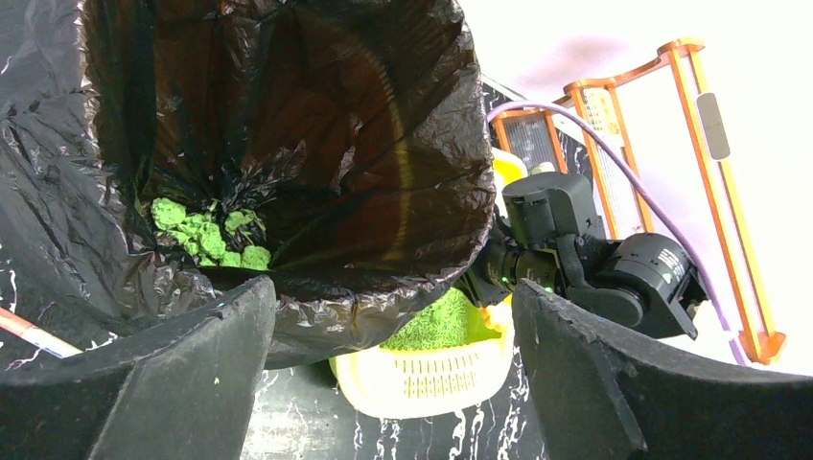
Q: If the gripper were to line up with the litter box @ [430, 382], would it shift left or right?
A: right
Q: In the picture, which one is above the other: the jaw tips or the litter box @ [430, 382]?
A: the jaw tips
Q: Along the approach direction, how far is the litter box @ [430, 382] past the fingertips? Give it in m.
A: 0.101 m
